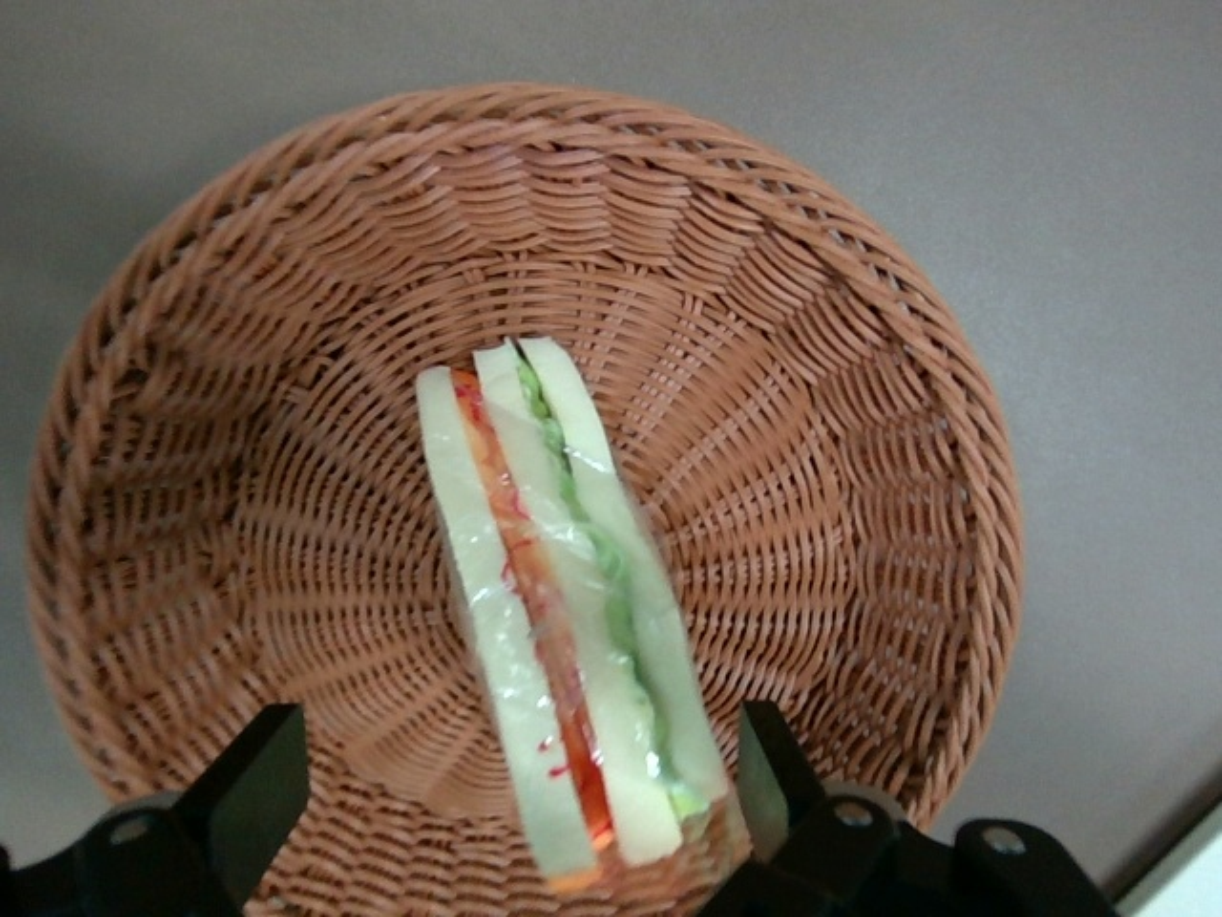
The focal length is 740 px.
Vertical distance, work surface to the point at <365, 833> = 2.7 cm
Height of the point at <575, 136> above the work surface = 5.5 cm
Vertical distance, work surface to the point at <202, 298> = 4.5 cm
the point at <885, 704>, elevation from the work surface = 3.4 cm
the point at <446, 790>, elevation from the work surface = 1.6 cm
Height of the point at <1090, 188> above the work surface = 0.0 cm
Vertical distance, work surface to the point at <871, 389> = 3.2 cm
